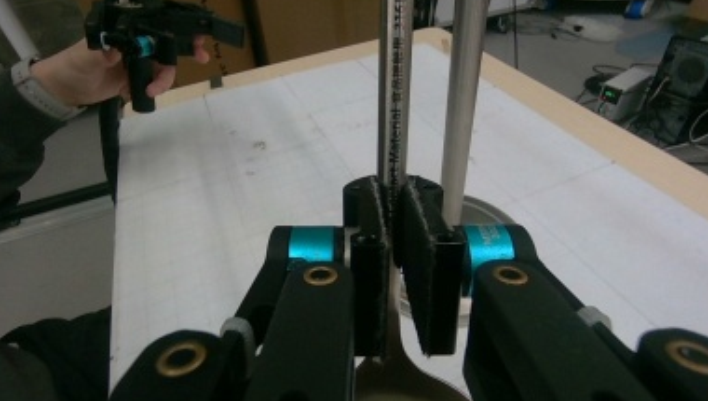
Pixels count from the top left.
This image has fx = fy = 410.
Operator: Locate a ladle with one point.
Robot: <394, 75>
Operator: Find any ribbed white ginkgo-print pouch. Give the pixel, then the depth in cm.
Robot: I can't see the ribbed white ginkgo-print pouch here.
